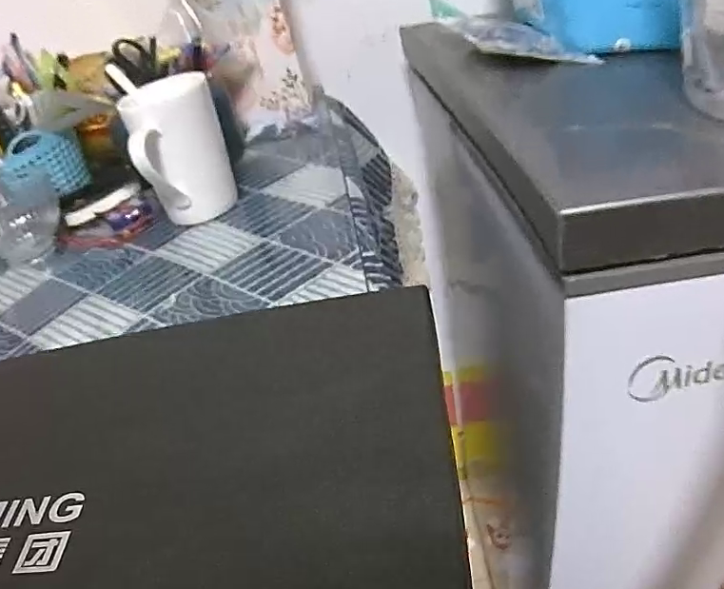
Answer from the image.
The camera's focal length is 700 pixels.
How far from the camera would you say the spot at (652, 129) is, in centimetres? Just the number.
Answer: 48.1
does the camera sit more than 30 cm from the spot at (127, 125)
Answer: Yes
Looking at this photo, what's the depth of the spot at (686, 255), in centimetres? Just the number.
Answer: 42.9
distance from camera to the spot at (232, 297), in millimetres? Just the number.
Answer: 516
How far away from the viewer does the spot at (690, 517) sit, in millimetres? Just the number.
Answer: 568
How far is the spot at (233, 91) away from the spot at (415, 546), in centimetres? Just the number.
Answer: 70.1
